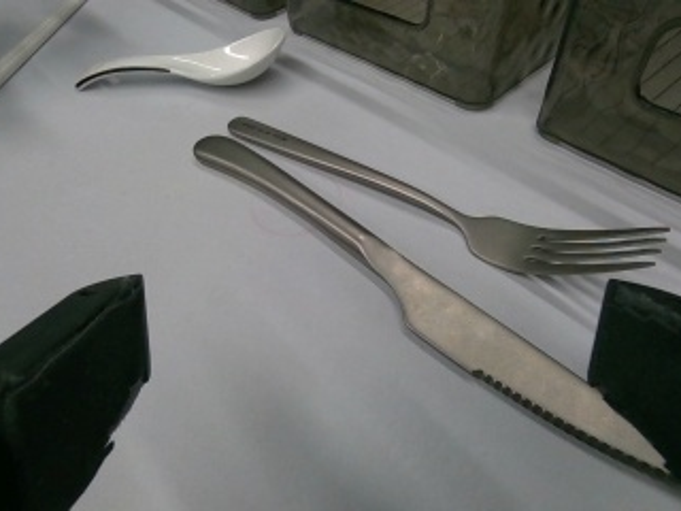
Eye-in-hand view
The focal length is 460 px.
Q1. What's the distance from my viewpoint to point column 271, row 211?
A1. 0.195 m

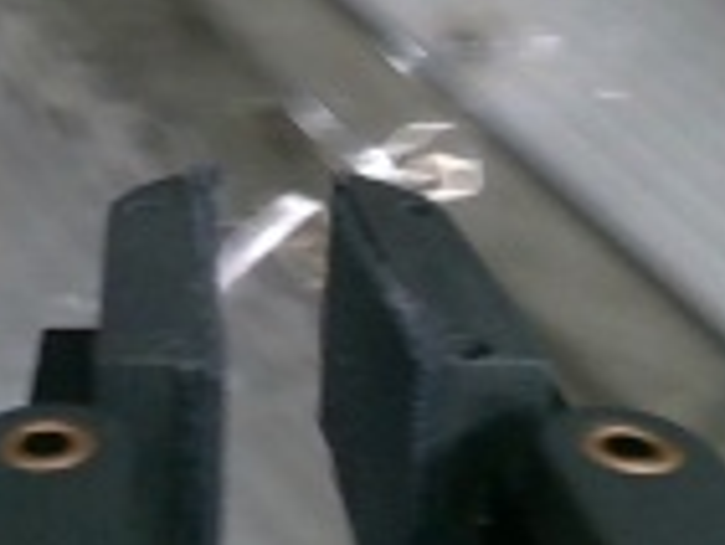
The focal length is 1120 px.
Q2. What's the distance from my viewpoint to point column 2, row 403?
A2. 0.205 m

